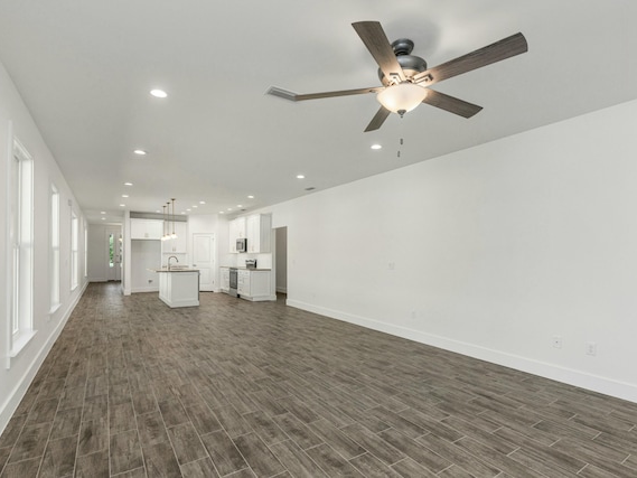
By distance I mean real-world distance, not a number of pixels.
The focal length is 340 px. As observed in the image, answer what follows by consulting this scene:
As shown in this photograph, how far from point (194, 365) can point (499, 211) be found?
416cm

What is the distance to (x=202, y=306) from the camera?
8737 mm

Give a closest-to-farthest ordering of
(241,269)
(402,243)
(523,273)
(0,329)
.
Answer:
(0,329)
(523,273)
(402,243)
(241,269)

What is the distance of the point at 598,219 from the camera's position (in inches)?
132

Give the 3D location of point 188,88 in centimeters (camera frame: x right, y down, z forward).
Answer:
(-111, -128, 294)

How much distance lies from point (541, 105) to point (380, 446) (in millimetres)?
3313

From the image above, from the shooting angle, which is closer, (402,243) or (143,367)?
(143,367)

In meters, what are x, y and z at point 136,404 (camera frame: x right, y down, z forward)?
(-1.62, 1.47, 3.07)

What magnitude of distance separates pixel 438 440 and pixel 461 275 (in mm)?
2571

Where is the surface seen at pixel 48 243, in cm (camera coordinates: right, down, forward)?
(-356, 6, 458)

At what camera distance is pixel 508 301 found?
159 inches

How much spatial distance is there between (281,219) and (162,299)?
13.4ft

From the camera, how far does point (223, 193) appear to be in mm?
7733

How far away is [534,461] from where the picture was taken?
220 centimetres

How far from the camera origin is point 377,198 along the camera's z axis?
19.9 feet

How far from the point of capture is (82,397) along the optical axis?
3222 millimetres

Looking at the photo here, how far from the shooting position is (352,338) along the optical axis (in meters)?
5.38

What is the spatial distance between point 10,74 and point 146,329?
176 inches

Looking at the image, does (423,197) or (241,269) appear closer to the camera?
(423,197)

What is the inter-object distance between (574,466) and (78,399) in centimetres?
399

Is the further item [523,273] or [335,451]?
[523,273]

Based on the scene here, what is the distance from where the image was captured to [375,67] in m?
2.54

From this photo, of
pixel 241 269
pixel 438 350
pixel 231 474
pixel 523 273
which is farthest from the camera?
pixel 241 269
